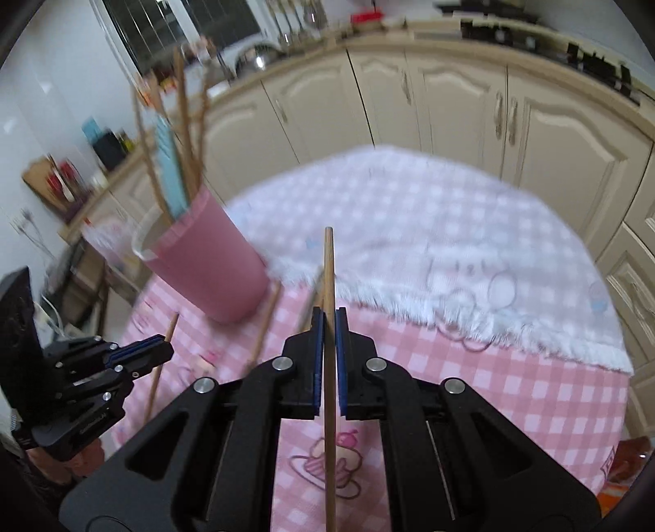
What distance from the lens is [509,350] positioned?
133 millimetres

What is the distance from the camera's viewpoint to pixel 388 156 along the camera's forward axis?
30.1cm

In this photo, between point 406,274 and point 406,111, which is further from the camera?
point 406,111

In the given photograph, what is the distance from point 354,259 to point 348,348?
13.7cm

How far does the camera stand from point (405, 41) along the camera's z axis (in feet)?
1.945

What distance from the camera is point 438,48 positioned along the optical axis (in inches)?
20.05

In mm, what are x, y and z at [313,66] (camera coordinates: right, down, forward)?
(-73, -835, 910)

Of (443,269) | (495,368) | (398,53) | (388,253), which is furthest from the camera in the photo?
(398,53)

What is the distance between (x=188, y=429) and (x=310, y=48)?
1350mm

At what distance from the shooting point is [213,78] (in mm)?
1140

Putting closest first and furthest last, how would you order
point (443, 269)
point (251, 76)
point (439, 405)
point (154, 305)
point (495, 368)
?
point (439, 405), point (495, 368), point (443, 269), point (154, 305), point (251, 76)

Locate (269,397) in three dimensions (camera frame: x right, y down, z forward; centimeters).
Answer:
(-1.7, 4.2, 6.3)

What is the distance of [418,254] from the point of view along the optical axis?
8.03 inches

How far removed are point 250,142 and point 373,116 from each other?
24.15 inches

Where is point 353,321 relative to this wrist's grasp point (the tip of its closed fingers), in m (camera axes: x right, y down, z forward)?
(0.017, 0.017, 0.060)

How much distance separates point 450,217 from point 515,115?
1.753ft

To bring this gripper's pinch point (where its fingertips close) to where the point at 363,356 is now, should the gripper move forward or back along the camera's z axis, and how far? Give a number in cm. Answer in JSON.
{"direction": "back", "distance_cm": 4.3}

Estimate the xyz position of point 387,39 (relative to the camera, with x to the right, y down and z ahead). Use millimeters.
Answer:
(214, -787, 667)

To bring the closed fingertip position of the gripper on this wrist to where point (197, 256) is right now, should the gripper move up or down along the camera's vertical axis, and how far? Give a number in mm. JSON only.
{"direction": "up", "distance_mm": 33}

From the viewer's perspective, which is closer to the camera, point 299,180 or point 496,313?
point 496,313

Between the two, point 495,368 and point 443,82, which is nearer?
point 495,368

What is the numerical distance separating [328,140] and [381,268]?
1.150 meters

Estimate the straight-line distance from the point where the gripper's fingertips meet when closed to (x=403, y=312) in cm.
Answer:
7.2

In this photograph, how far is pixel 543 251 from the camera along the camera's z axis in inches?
6.34

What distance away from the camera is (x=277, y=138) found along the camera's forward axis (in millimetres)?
1078

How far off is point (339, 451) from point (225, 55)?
5.346 feet

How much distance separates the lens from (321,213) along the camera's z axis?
274mm
